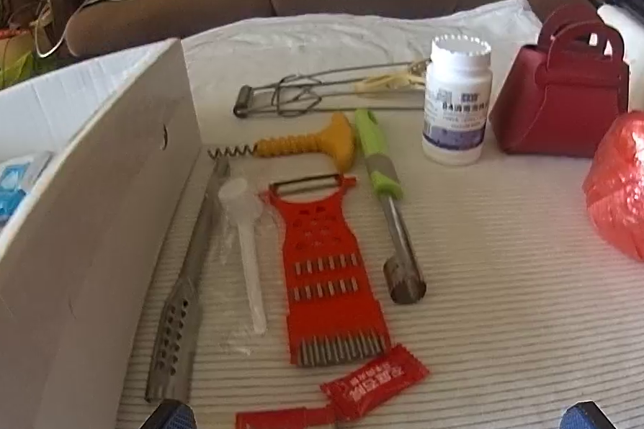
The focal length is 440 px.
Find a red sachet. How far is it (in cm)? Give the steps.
Position in the image: (397, 370)
Edges: (334, 405), (418, 360)
Apparent size = √((418 − 334)² + (405 − 360)²) = 95 px
Physical size ≈ 4.7 cm
Distance from the camera = focal length × physical size ÷ apparent size = 440 × 4.7 ÷ 95 = 21.8 cm
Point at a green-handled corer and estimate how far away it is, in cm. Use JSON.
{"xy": [402, 272], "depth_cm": 23.6}
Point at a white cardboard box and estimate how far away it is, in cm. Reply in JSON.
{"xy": [10, 409], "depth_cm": 10.5}
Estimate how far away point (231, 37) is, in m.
0.544
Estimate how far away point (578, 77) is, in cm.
29.0
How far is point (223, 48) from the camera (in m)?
0.520
